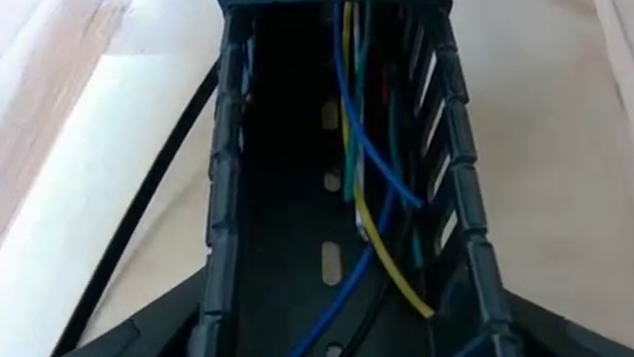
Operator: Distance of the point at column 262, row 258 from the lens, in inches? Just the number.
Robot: 4.8
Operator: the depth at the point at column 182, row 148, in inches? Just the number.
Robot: 6.4
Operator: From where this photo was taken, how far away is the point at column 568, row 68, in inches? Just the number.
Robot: 6.7
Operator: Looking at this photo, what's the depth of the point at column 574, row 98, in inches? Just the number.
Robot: 6.3
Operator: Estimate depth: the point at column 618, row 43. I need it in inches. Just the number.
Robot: 6.8
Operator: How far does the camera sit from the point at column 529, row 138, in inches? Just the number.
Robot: 6.0
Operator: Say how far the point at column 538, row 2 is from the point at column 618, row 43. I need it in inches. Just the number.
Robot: 1.4
